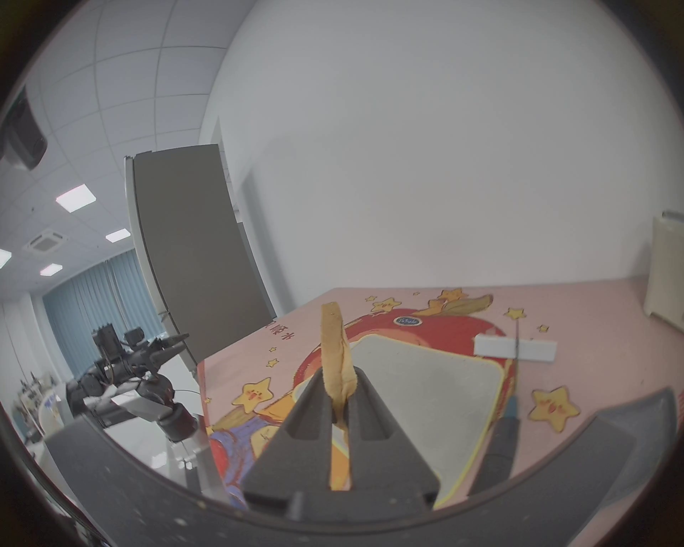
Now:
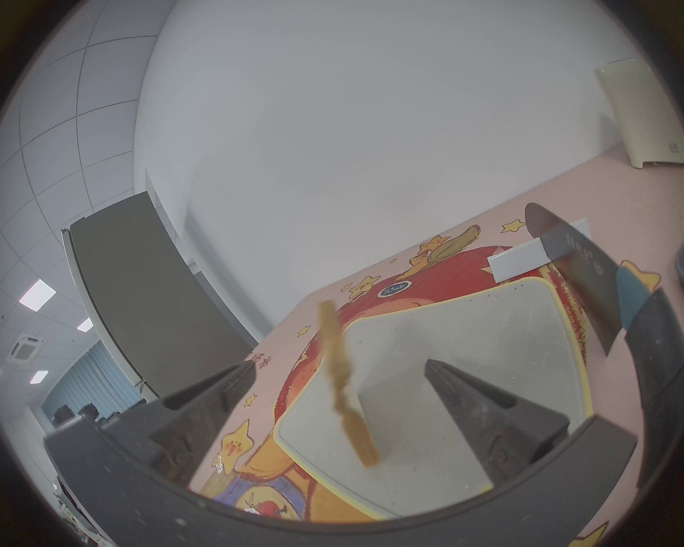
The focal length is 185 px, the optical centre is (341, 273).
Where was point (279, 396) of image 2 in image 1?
[298, 368]
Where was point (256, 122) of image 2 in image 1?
[340, 125]
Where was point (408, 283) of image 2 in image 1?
[419, 322]
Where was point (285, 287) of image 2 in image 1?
[318, 273]
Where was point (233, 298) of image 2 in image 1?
[265, 263]
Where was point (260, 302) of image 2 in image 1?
[290, 276]
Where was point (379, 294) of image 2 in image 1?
[395, 320]
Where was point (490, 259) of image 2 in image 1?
[477, 337]
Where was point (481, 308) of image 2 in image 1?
[454, 366]
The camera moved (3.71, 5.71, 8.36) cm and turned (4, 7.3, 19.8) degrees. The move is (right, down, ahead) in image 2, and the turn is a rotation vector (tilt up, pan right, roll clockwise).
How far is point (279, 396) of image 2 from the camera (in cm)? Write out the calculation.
In image 1: (298, 368)
Lens distortion: too large to triangulate
Depth ≈ 22.6 cm
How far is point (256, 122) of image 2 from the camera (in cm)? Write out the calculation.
In image 1: (340, 125)
Lens distortion: too large to triangulate
Depth ≈ 43.6 cm
